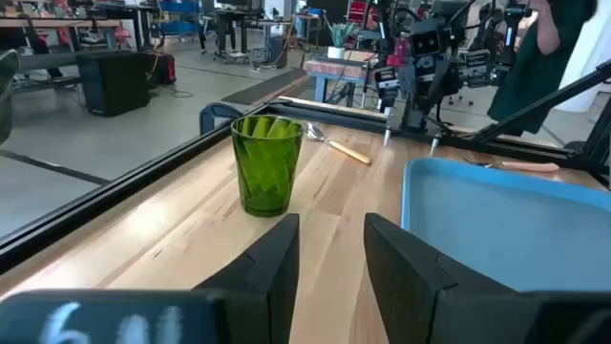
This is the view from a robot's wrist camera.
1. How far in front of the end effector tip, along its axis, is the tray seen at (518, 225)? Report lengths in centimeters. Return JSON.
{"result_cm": 29.3}
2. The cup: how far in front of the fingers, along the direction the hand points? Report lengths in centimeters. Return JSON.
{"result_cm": 24.7}
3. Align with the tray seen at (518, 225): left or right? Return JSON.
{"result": "right"}
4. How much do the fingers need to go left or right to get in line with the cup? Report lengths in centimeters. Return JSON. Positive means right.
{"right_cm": -6.1}
